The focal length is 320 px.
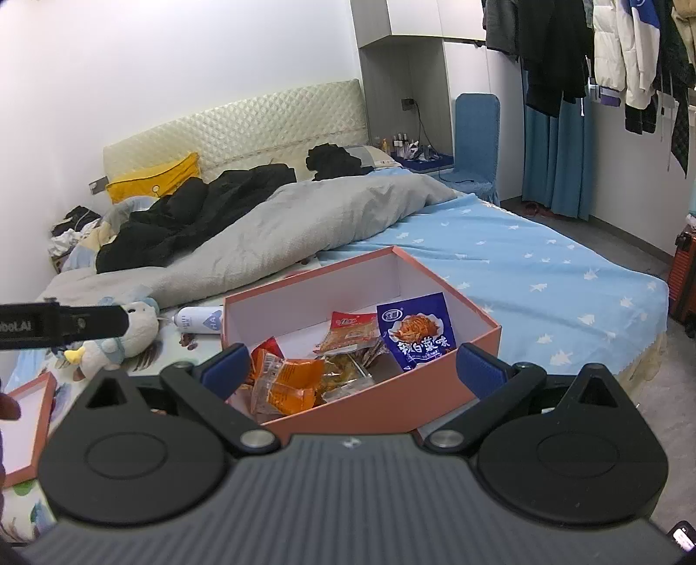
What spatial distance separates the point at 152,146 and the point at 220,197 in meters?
1.187

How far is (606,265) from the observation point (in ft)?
1.973

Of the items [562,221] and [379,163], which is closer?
[379,163]

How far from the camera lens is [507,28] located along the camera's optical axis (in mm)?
1087

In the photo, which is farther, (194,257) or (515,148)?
(515,148)

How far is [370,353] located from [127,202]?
1.529 meters

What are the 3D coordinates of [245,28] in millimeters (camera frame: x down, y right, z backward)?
(-1569, -704, -1590)

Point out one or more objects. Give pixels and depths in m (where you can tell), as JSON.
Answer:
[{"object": "blue packet", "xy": [418, 335], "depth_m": 0.450}, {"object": "pink box lid", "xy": [26, 417]}]

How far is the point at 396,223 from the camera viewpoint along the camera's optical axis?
96.9 centimetres

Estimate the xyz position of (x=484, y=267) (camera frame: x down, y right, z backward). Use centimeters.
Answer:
(-0.2, 29.5, -68.4)

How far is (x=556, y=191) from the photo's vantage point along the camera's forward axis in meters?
1.991

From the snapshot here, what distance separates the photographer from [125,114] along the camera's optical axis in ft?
5.079

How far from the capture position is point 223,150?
1.825m

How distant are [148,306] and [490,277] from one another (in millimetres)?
769

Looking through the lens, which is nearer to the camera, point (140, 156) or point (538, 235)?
point (538, 235)

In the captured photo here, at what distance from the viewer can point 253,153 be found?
6.205 ft

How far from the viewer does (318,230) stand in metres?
0.818

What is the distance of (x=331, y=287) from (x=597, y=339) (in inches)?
19.68
